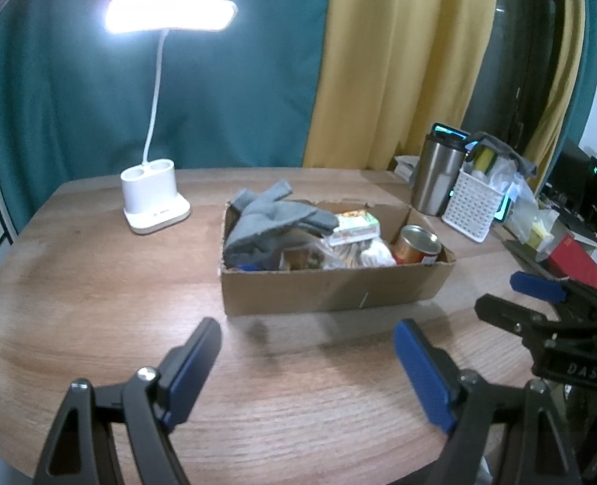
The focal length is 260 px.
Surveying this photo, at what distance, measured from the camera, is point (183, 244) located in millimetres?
332

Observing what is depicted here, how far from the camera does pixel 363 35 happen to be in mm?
390

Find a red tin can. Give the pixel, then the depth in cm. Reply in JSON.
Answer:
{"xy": [420, 247], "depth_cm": 27.5}

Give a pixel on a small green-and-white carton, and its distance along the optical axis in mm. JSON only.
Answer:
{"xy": [357, 228], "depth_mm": 297}

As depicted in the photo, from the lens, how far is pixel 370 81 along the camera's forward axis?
463 millimetres

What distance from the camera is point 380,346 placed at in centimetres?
24.3

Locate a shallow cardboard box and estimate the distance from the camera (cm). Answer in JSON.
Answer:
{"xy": [333, 292], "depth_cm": 24.6}

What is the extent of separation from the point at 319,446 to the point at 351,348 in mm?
104

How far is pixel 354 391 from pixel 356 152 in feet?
1.758

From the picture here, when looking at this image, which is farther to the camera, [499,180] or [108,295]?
[499,180]

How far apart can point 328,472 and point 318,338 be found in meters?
0.132

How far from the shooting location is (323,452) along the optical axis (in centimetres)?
15.5

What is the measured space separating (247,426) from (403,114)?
704 mm

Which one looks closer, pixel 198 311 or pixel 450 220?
pixel 198 311

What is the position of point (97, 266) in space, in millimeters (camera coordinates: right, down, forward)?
(-268, 28, 271)

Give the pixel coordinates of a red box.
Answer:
[578, 264]

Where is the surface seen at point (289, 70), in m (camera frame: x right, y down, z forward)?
(-0.020, -0.338, 0.434)

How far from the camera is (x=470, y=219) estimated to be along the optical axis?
420mm

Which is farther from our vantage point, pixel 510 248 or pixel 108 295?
pixel 510 248

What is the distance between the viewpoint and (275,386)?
200mm

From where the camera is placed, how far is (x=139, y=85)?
36.9 cm

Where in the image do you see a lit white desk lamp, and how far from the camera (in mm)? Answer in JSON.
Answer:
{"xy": [154, 205], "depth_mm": 365}
